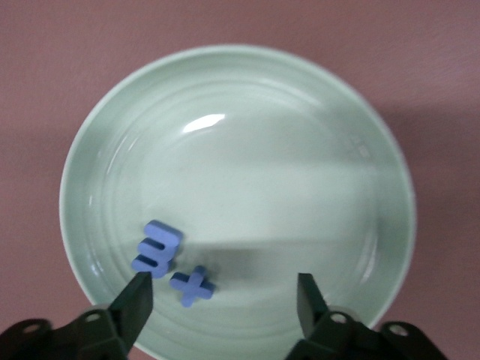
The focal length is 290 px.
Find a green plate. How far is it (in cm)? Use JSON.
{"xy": [247, 150], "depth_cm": 17.4}
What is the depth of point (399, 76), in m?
0.162
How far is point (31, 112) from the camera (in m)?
0.183
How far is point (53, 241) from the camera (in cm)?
20.4
